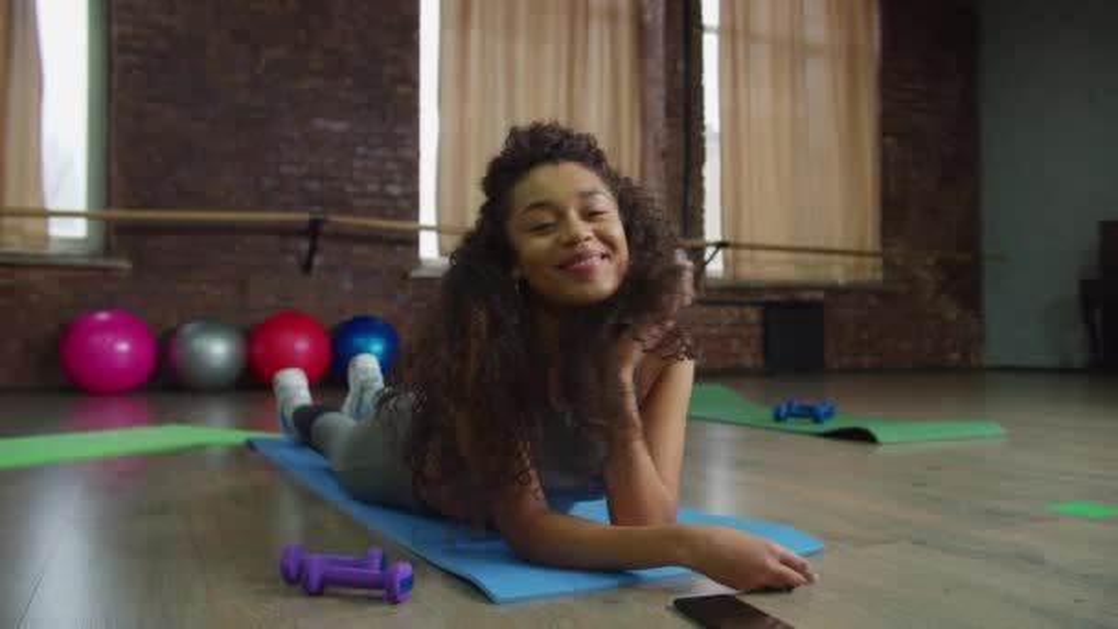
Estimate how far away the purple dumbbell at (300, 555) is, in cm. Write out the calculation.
Endpoints: (280, 563), (386, 563)
Physical size ≈ 13.7 cm
Size in the image = 386 − 280 = 106 px
Focal length ≈ 920 px
Depth = focal length × physical size / size in the image = 920 × 13.7 / 106 = 118.9 cm
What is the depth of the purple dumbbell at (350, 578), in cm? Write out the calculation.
Endpoints: (301, 578), (413, 583)
Physical size ≈ 13.8 cm
Size in the image = √((413 − 301)² + (583 − 578)²) = 112 px
Depth = focal length × physical size / size in the image = 920 × 13.8 / 112 = 113.4 cm
